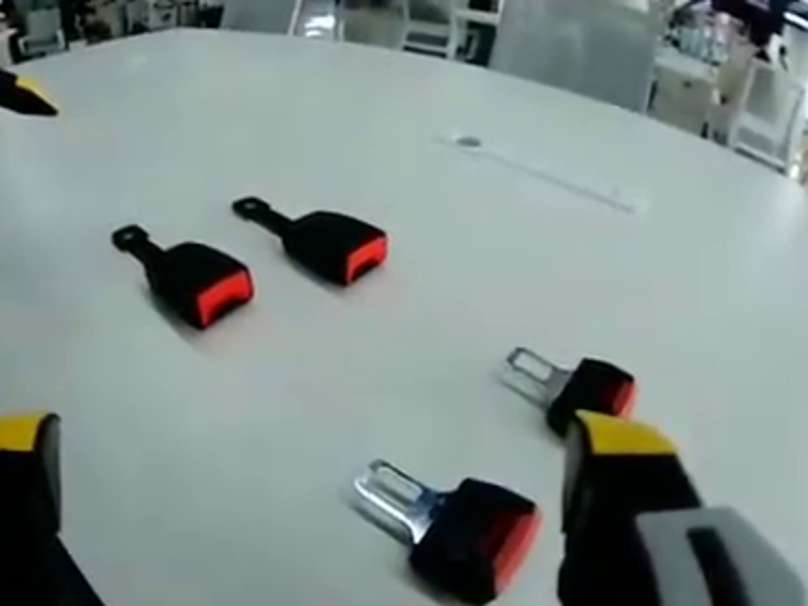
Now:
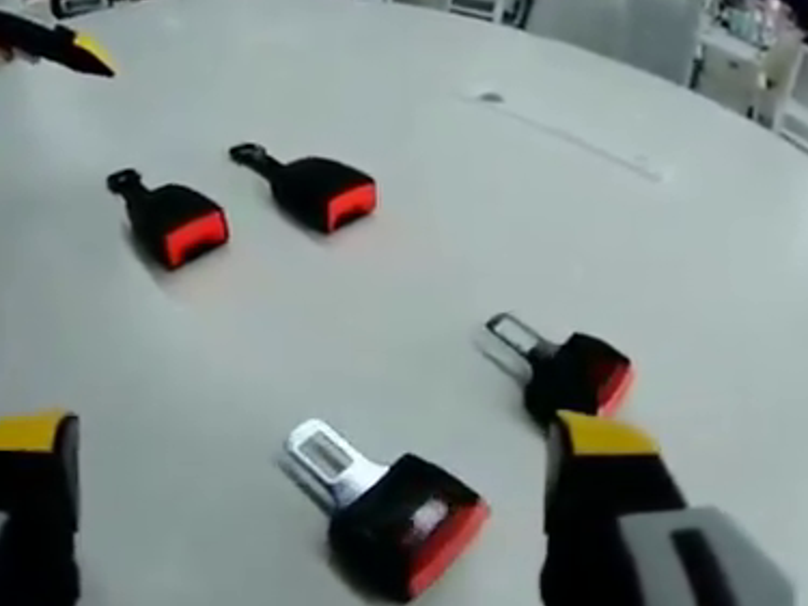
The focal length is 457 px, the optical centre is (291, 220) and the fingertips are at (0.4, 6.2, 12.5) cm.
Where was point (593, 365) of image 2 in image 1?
[604, 387]
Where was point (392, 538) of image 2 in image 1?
[472, 549]
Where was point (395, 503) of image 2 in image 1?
[468, 522]
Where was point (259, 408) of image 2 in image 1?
[313, 454]
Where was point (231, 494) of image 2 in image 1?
[298, 533]
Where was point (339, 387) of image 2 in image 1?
[380, 426]
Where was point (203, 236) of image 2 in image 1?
[230, 295]
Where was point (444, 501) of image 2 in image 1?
[509, 514]
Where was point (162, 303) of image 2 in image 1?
[198, 362]
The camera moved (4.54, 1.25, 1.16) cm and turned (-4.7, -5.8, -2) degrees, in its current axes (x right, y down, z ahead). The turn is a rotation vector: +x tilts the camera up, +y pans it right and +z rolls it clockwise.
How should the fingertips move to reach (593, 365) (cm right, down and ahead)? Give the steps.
Match in image 1: (604, 387)
Lens distortion: too large to triangulate
Depth by eye ≈ 17.4 cm
Right of the camera ≈ 14.3 cm
Down from the camera ≈ 6.9 cm
Offset = (right, down, depth) - fingertips = (14.3, 6.9, 17.4) - (0.4, 6.2, 12.5) = (13.9, 0.7, 4.9) cm
Between the fingers? no
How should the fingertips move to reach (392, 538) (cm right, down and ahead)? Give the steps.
Match in image 1: (472, 549)
Lens distortion: too large to triangulate
Depth by eye ≈ 12.5 cm
Right of the camera ≈ 3.4 cm
Down from the camera ≈ 10.8 cm
Offset = (right, down, depth) - fingertips = (3.4, 10.8, 12.5) - (0.4, 6.2, 12.5) = (3.0, 4.6, 0.0) cm
Between the fingers? no
